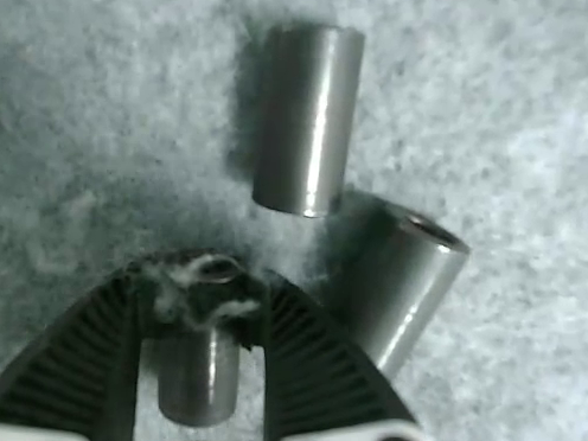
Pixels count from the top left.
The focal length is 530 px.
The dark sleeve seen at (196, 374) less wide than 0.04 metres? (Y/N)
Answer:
Y
